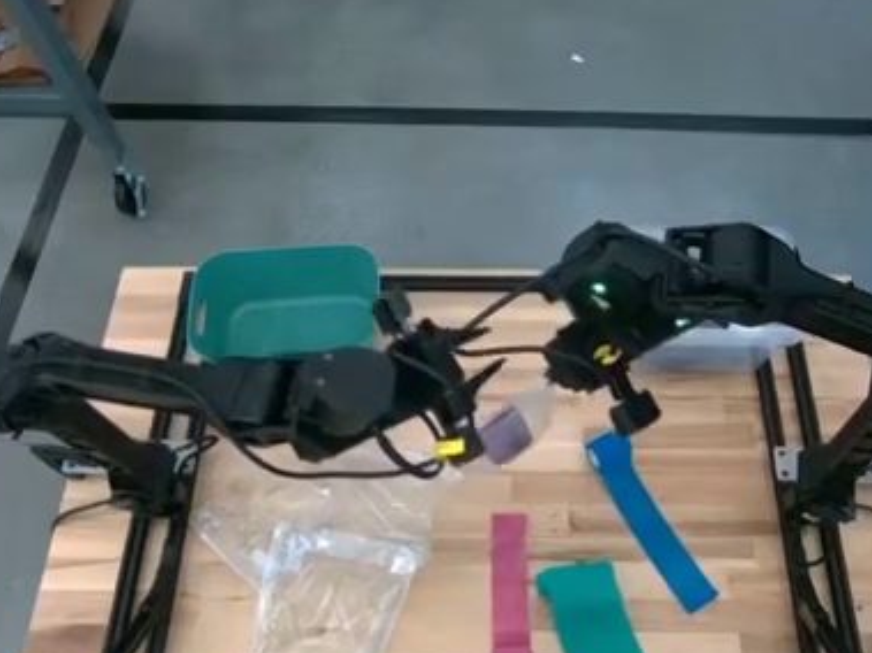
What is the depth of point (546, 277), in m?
0.714
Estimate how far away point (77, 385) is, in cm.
63.2
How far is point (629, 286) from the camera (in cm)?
60.8
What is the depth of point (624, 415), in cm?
70.3
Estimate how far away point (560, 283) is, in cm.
71.2
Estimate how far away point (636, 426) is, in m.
0.701
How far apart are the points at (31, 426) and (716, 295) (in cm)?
62.4
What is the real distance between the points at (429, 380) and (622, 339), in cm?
18.5
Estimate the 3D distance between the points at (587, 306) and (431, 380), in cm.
19.3
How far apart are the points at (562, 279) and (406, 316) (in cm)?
15.7
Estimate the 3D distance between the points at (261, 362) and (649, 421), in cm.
36.7
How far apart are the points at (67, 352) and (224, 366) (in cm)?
13.8
